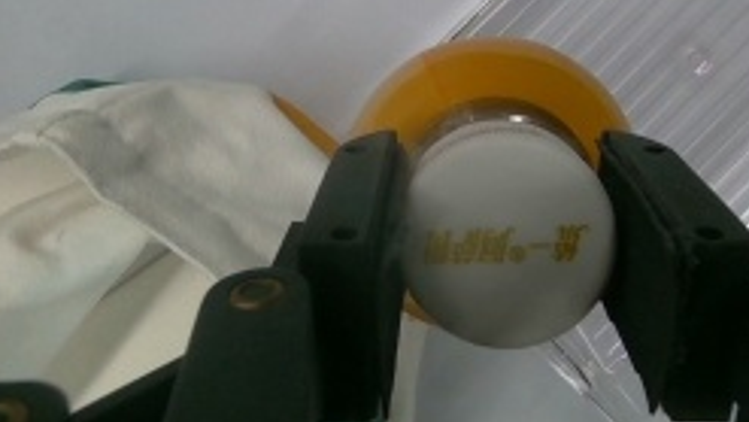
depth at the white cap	9 cm
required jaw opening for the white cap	3 cm
